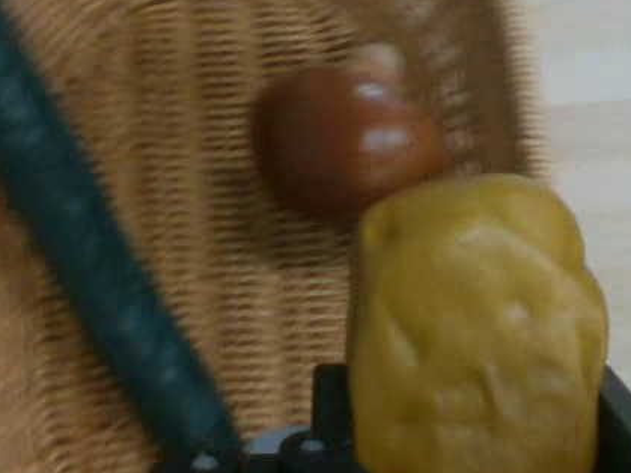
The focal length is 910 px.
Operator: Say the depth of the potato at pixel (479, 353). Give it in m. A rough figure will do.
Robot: 0.15 m, roughly.
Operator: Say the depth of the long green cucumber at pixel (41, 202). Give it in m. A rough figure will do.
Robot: 0.34 m, roughly.
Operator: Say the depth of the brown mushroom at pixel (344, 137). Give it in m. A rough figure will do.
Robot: 0.33 m, roughly.
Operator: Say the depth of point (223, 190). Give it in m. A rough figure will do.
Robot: 0.40 m, roughly.
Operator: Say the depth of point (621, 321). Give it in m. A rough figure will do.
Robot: 0.37 m, roughly.
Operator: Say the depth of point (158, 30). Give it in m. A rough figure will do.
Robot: 0.41 m, roughly.
